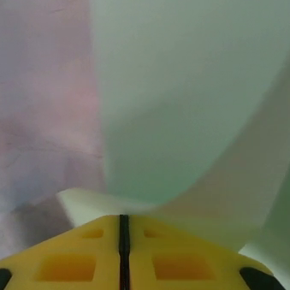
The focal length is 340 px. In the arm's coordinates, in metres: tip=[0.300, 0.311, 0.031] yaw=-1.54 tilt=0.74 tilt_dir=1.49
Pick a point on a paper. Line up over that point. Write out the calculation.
Paper: at (192, 71)
Going straight down, the gripper lands at: (167, 199)
Error right in the image ≈ 0.006 m
Error up in the image ≈ 0.043 m
Image right, in the arm's axes = (cos(yaw), sin(yaw)) = (cos(-1.54), sin(-1.54)) = (0.031, -1.000)
Image up, in the arm's axes = (-sin(yaw), cos(yaw)) = (1.000, 0.031)
Move = error right * image right + error up * image up = 0.006 * (0.031, -1.000) + 0.043 * (1.000, 0.031) = (0.043, -0.005) m
Goal = tip + move = (0.300, 0.311) + (0.043, -0.005) = (0.343, 0.306) m
Distance to move = sqrt(0.043^2 + (-0.005)^2) = 0.043 m
Lined up to begin with (within 0.02 m)? 0.043 >= 0.02, so no
